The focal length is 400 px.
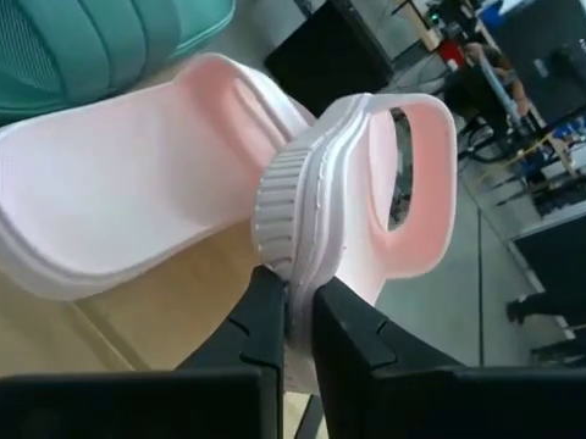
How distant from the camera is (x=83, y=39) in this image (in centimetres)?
16.0

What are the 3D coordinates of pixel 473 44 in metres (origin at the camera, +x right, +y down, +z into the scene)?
(1.279, -1.249, 2.897)

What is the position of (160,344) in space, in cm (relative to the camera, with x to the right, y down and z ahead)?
(-11.5, 10.8, 33.8)

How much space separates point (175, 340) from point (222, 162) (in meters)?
0.20

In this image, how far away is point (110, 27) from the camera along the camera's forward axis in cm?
16.9

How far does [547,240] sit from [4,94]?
5.17 m

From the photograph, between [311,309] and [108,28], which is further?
[108,28]

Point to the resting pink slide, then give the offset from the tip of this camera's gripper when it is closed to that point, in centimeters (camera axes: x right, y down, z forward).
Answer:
(110, 209), offset (-7.8, -2.2, 4.7)

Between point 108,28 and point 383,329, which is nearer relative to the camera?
point 383,329

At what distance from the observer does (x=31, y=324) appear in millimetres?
271

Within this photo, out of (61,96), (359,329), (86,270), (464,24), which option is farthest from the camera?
(464,24)

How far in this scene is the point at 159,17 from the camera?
0.19 metres

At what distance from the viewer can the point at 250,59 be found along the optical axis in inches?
96.44

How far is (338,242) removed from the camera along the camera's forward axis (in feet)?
0.34

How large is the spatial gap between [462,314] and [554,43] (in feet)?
6.41

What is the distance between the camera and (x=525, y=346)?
12.955ft

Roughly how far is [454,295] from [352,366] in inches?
135.91

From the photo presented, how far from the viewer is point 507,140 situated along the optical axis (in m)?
2.68
